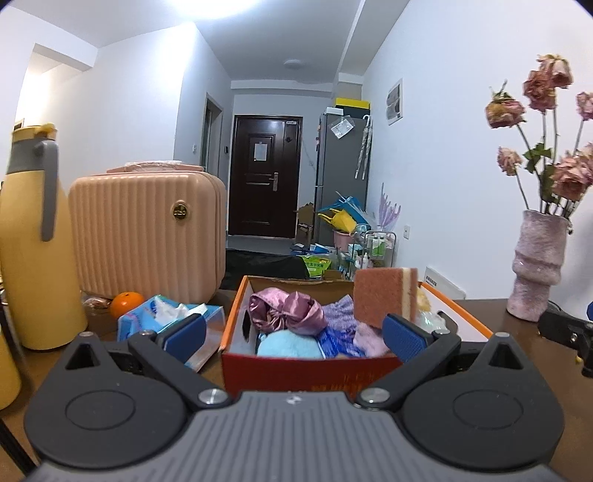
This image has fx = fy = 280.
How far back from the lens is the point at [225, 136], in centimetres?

413.9 cm

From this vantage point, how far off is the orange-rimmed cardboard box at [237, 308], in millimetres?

338 mm

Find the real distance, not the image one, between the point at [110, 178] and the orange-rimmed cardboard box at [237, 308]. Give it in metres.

0.309 m

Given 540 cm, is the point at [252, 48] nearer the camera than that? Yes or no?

Yes

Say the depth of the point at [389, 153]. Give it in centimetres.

221.9 cm

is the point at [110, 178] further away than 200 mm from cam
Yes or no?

Yes

